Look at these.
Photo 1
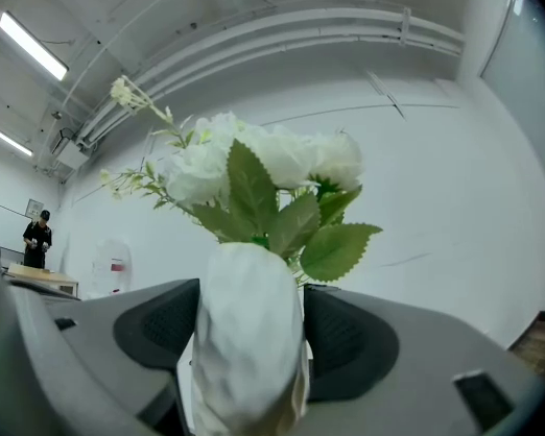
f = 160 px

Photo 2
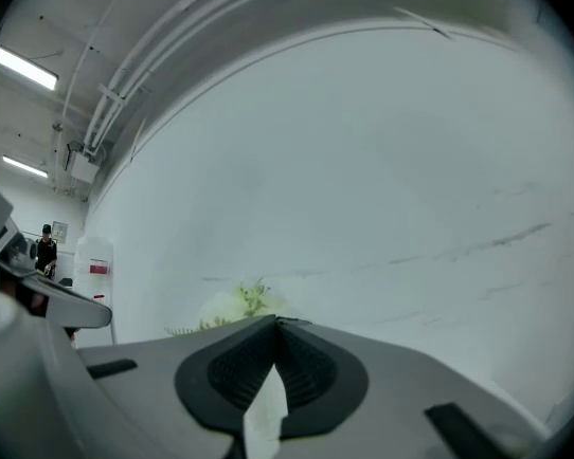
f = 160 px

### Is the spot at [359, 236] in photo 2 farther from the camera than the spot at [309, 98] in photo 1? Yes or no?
No.

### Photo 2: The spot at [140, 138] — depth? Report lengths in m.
1.27

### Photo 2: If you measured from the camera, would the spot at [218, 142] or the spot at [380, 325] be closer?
spot at [380, 325]

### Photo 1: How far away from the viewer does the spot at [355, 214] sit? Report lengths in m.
0.92

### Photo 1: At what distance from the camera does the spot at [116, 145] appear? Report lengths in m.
1.81

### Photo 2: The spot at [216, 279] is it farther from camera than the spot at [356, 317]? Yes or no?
Yes.

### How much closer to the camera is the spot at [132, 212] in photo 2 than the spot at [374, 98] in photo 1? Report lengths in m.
0.30

